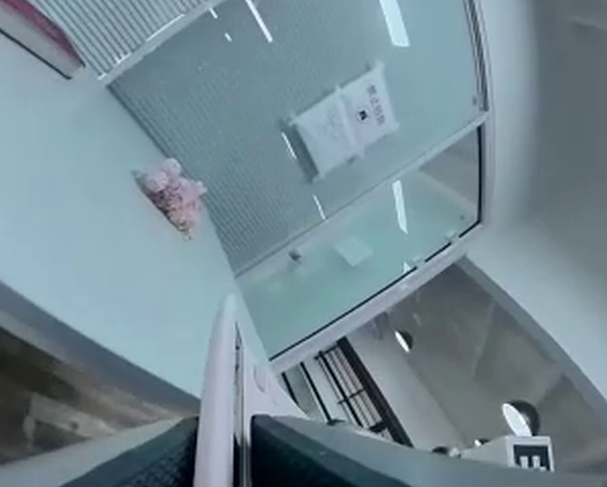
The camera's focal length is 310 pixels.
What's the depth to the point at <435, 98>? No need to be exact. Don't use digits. one hundred fifty-eight centimetres
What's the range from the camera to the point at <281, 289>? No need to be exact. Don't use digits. two hundred forty-two centimetres
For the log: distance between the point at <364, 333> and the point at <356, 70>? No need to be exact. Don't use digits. six hundred twenty-seven centimetres
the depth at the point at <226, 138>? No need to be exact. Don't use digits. one hundred twenty-one centimetres
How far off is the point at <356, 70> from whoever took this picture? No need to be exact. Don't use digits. one hundred thirty centimetres
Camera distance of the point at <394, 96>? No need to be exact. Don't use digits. one hundred forty-six centimetres
